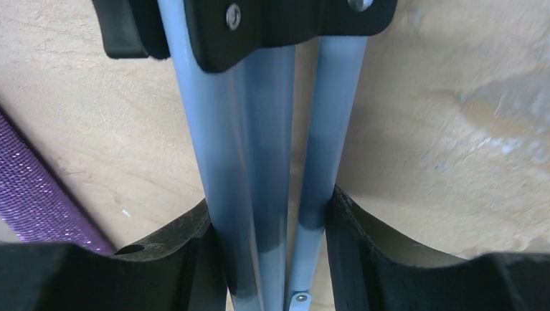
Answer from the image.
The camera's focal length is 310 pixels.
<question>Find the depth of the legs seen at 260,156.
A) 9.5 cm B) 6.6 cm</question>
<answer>A</answer>
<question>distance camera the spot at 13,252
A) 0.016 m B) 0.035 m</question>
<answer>B</answer>
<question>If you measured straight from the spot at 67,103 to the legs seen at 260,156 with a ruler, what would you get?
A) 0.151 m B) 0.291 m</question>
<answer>A</answer>
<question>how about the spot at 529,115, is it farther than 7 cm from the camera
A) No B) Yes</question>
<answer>B</answer>
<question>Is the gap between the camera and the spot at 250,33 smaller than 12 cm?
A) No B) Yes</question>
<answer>B</answer>
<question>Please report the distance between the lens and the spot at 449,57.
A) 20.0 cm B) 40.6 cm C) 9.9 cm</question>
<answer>C</answer>
